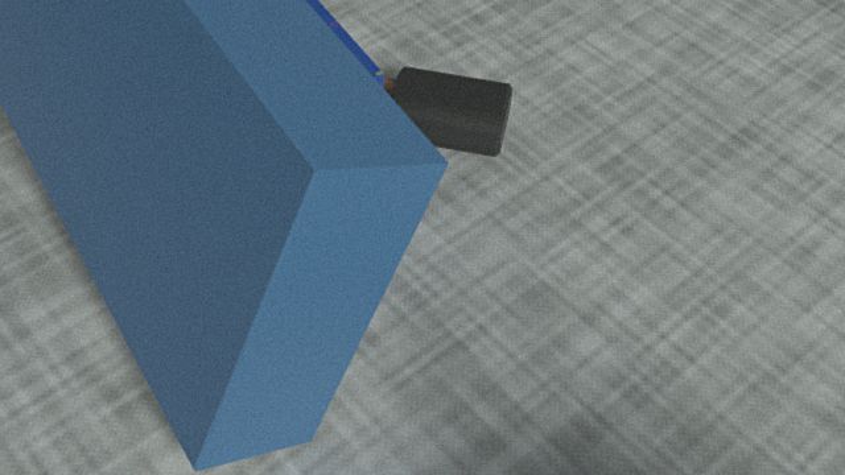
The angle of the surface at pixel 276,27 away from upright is 66 deg.
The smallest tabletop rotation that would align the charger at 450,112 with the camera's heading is 80 deg.
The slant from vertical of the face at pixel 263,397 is 0 deg.
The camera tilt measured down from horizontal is 50 deg.
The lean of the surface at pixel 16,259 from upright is 90 deg.
